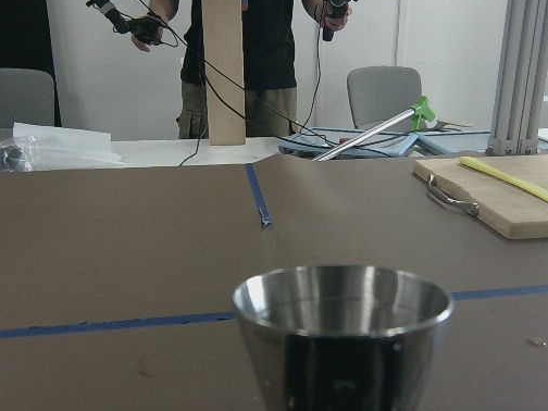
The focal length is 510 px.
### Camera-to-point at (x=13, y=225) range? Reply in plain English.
I'd estimate 504 millimetres.

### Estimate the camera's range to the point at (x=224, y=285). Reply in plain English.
Close to 381 millimetres.

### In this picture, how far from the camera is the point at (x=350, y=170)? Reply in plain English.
I'd say 679 millimetres.

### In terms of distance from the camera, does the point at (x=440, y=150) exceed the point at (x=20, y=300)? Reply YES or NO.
YES

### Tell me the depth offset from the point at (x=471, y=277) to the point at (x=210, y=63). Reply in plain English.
866 millimetres behind.

